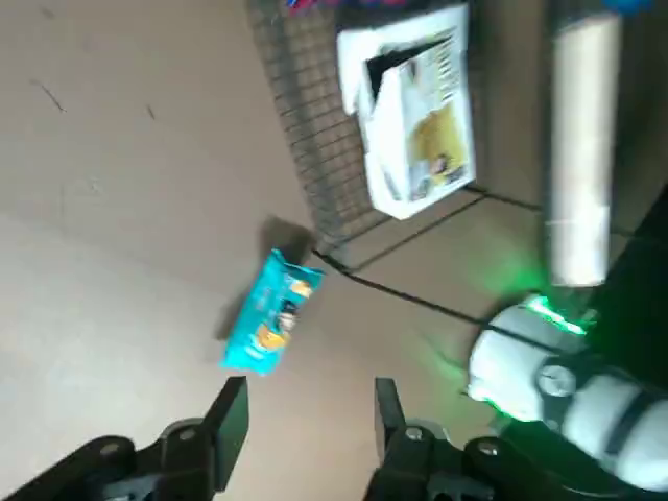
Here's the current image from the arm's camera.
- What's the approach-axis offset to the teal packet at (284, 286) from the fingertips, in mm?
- 194 mm
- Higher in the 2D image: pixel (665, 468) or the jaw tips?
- the jaw tips
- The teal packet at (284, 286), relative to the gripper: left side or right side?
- left
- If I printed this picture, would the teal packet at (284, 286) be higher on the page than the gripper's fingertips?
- yes
